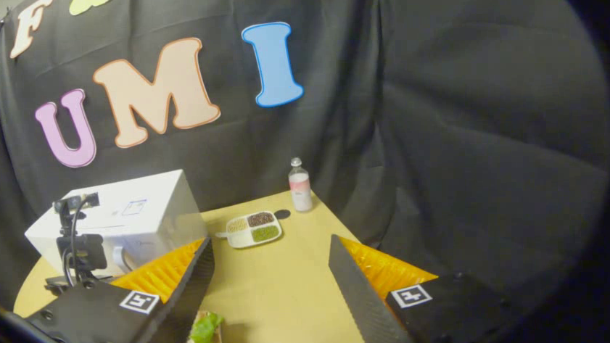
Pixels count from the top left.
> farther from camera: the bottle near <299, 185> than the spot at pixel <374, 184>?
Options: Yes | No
No
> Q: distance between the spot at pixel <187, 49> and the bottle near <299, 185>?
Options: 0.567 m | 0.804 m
0.567 m
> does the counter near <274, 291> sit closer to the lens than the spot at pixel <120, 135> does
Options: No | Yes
Yes
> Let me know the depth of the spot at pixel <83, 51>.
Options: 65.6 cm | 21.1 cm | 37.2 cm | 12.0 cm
37.2 cm
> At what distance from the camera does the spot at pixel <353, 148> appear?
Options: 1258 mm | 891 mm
891 mm
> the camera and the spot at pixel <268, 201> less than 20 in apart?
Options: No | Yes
No
